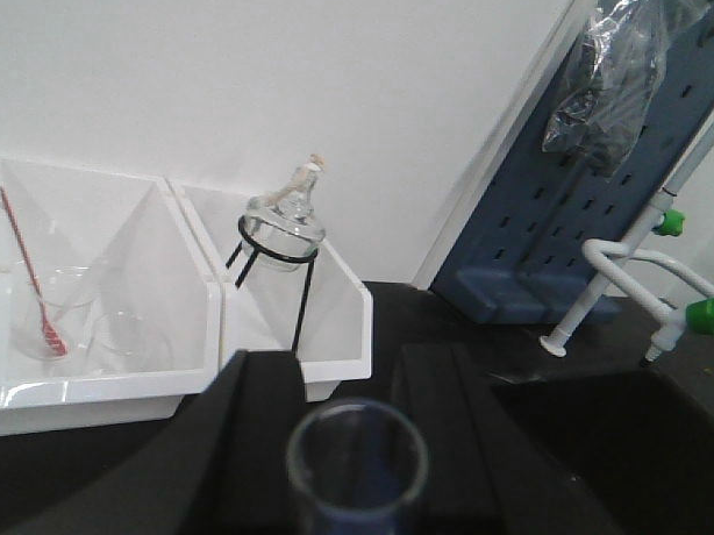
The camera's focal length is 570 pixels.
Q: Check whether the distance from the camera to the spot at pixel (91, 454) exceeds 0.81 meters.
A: no
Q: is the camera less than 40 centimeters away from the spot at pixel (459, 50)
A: no
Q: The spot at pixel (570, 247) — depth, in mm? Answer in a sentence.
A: From where the picture was taken, the spot at pixel (570, 247) is about 1016 millimeters away.
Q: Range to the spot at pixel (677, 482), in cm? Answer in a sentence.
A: The spot at pixel (677, 482) has a depth from the camera of 95.6 centimeters.
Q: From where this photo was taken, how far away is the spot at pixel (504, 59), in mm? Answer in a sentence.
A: The spot at pixel (504, 59) lies at roughly 713 millimeters from the camera.
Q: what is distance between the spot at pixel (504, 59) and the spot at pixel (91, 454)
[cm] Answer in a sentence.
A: The Euclidean distance from the spot at pixel (504, 59) to the spot at pixel (91, 454) measures 61.9 centimeters.
